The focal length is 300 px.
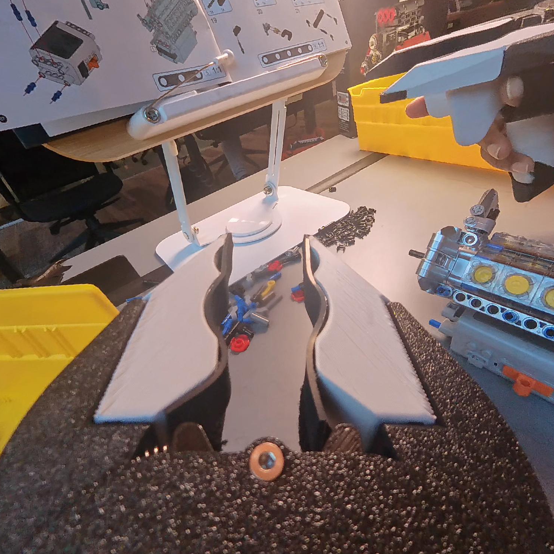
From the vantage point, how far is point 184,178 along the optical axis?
1.88 meters

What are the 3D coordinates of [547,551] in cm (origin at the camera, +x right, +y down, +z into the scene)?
(4.1, 4.1, 4.7)

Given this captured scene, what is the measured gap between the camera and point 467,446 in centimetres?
6.0

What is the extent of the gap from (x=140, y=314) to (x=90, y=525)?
5.3 cm

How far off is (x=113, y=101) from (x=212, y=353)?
19.8cm

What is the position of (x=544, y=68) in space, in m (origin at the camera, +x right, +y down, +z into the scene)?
(0.157, -0.123, 0.176)

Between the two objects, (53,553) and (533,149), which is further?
(533,149)

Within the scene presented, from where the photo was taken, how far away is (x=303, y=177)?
1.654 feet

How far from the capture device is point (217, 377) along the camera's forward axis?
0.234ft

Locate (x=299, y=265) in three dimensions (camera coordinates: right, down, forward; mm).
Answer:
(23, -13, 313)

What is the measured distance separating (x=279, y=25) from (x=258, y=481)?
358 millimetres

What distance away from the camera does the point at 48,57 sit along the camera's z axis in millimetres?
165

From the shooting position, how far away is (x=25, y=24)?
15.6 cm

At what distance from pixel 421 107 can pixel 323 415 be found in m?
0.29

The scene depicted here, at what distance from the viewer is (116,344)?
0.259ft

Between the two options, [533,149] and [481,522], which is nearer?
[481,522]

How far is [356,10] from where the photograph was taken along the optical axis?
49.0 cm

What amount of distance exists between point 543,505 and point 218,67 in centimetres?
29.9

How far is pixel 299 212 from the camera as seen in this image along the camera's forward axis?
1.298 ft
